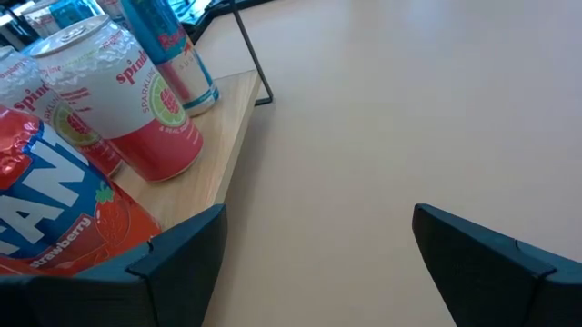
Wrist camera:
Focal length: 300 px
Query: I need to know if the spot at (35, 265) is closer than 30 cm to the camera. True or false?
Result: true
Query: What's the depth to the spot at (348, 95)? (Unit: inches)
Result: 13.9 in
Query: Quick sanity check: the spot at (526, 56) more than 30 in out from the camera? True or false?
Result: false
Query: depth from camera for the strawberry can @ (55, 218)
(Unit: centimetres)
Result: 14.3 cm
